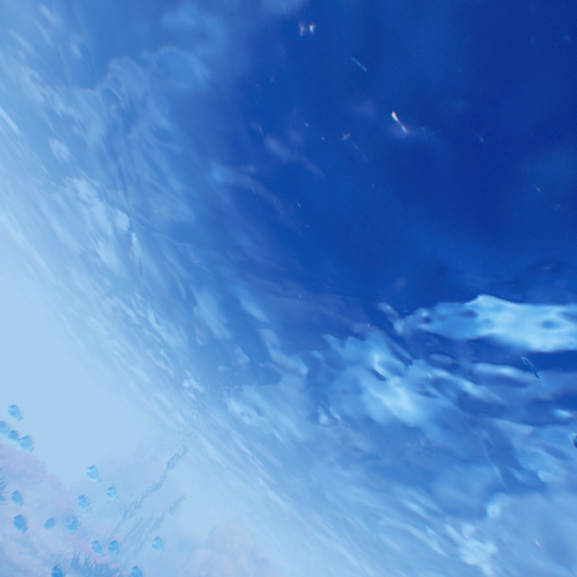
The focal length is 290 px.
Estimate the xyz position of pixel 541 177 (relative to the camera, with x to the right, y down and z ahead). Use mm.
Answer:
(4722, -2079, 5387)

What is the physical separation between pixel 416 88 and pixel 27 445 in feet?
62.7

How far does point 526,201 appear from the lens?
5691 millimetres

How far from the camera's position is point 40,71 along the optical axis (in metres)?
12.4

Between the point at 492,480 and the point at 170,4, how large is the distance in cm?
1791

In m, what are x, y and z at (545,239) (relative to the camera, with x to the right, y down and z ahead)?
(5.21, -0.99, 5.84)

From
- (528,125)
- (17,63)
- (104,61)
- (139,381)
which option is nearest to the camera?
(528,125)

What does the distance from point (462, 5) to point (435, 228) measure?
3936 millimetres

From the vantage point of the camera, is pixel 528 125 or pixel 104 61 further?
pixel 104 61

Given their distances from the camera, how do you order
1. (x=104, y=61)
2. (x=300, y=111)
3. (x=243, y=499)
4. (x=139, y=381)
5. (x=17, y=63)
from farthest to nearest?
(x=243, y=499)
(x=139, y=381)
(x=17, y=63)
(x=104, y=61)
(x=300, y=111)

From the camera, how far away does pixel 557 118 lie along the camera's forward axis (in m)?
4.89

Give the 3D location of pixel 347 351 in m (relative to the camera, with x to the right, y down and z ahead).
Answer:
(2.25, 2.38, 10.97)

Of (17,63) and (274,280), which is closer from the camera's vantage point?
(274,280)

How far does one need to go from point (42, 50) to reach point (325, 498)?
28.9 m

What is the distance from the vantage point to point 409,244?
24.5 feet

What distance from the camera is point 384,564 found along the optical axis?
2108 cm

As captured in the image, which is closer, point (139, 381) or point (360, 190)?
point (360, 190)

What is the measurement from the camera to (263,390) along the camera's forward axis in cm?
1688

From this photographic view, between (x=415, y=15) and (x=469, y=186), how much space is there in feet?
10.7

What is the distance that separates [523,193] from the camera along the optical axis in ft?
18.6

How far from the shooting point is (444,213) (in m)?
6.61

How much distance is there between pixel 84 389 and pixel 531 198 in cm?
9984

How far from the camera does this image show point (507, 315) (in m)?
7.04
